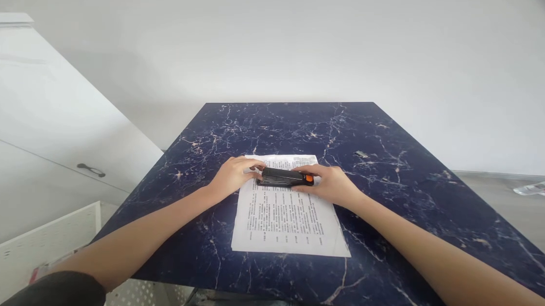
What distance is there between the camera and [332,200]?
316mm

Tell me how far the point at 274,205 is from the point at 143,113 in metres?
1.79

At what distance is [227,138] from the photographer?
51.4 cm

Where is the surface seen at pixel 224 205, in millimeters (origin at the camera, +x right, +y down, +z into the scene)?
(-110, 159, 333)

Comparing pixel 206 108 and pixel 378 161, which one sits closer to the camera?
pixel 378 161

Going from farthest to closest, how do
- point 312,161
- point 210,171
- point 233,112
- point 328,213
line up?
point 233,112 > point 312,161 > point 210,171 > point 328,213

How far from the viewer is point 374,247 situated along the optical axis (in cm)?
30.2

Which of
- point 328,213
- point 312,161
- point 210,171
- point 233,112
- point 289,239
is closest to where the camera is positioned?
point 289,239

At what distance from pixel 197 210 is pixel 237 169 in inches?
5.34

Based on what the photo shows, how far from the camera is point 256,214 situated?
323 millimetres

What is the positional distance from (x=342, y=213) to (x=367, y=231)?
0.173 feet

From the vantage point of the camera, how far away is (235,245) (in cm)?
28.0

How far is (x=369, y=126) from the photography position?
1.964 feet

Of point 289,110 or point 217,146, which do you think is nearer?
point 217,146

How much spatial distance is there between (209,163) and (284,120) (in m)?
0.37

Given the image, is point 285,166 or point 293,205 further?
point 285,166

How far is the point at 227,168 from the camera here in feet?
1.04

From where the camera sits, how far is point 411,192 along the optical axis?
39.9 cm

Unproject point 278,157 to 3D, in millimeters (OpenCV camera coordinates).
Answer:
(15, 18, 448)

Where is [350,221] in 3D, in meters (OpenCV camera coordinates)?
(0.154, 0.183, 0.332)

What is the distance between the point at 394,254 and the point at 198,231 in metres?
0.36

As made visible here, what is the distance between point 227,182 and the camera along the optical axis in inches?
12.31

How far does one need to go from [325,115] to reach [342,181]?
17.25 inches
